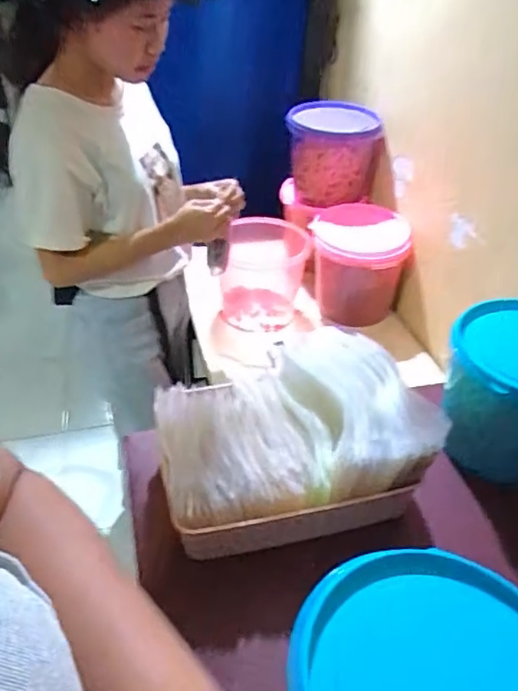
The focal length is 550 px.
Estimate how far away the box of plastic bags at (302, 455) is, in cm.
71.6
